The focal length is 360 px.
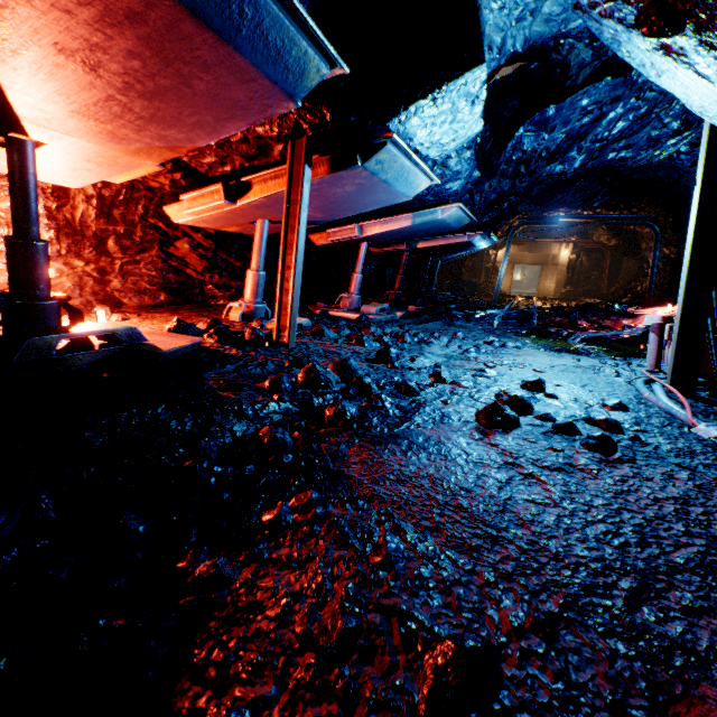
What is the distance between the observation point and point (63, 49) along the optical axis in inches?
71.6

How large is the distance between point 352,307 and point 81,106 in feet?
20.1

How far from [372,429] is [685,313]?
3.23 metres

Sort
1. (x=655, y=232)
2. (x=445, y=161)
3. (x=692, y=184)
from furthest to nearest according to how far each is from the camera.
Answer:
(x=655, y=232), (x=692, y=184), (x=445, y=161)

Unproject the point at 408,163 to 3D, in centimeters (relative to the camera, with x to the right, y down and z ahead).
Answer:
(53, -209, 383)

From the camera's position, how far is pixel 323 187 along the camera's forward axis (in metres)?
3.87

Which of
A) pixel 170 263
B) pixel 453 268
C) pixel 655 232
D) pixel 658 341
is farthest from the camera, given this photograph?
pixel 453 268

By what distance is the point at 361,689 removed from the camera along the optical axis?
890 millimetres

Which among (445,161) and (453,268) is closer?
(445,161)

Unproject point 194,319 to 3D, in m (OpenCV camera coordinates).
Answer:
(-2.29, -0.54, 5.00)

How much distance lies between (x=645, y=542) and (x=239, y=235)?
25.5ft

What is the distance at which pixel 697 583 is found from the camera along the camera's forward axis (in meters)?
1.26

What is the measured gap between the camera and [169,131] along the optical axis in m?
2.72

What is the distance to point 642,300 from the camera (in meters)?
12.7

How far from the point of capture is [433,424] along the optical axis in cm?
247

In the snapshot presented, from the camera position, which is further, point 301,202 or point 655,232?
point 655,232

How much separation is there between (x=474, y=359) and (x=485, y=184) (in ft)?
16.8

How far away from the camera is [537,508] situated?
1.62m

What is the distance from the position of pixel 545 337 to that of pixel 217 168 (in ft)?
22.1

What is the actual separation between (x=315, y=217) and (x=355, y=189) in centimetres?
114

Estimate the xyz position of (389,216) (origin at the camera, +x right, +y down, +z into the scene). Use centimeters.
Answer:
(60, -277, 701)

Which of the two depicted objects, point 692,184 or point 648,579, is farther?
point 692,184

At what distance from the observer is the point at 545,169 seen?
282 inches
